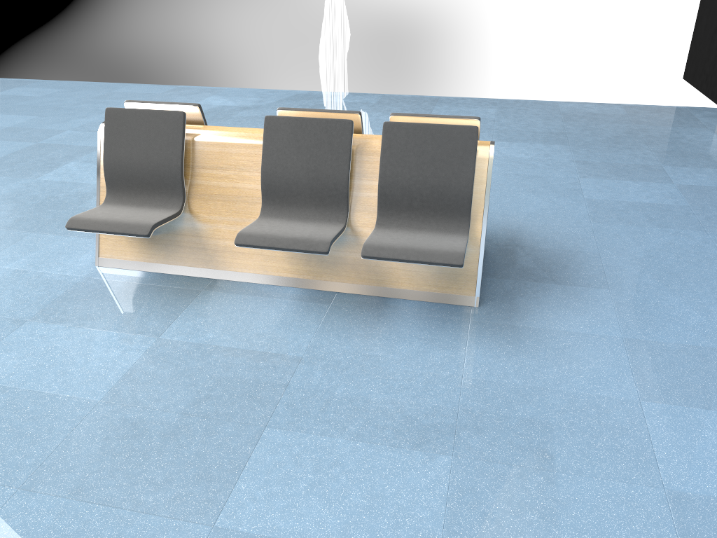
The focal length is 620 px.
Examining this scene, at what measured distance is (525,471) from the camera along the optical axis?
2.25m

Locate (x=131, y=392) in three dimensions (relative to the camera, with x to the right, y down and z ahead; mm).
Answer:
(-972, 530, 2664)

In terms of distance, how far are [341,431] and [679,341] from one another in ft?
5.68

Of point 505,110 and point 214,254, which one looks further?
point 505,110

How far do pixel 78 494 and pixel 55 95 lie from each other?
7472 millimetres

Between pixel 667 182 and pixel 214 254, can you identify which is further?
pixel 667 182

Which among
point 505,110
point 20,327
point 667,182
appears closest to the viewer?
point 20,327

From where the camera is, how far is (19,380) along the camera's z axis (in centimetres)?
275

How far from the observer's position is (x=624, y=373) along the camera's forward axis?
2.77m

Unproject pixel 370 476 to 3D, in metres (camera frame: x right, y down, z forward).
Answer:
(0.04, 0.74, 2.23)

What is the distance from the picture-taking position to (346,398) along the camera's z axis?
103 inches

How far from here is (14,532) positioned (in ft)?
6.63

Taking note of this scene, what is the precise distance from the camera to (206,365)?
2.84 meters

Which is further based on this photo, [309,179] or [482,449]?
[309,179]

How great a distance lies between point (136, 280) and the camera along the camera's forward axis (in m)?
3.58

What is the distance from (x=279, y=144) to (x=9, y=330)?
1.66m

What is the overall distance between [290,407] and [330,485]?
1.52ft

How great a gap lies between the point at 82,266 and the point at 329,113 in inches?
68.9

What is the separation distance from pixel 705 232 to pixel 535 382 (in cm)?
224

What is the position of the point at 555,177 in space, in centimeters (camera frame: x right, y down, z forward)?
(164, -76, 517)

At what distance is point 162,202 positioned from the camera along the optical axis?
3.56 m

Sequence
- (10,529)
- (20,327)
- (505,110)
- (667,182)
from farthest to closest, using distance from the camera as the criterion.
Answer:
(505,110) → (667,182) → (20,327) → (10,529)

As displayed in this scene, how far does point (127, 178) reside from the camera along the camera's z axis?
3.58m
